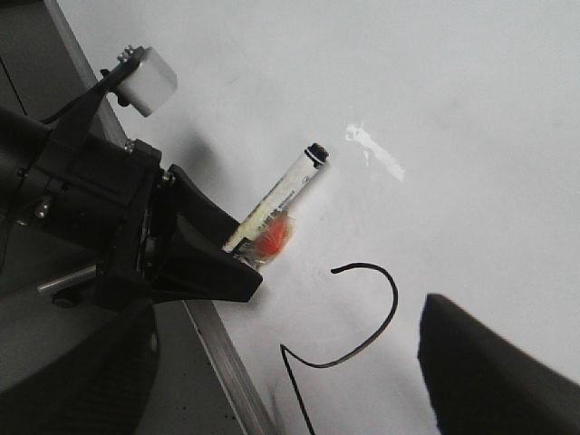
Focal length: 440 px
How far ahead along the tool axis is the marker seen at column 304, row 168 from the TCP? Roughly 7.1 in
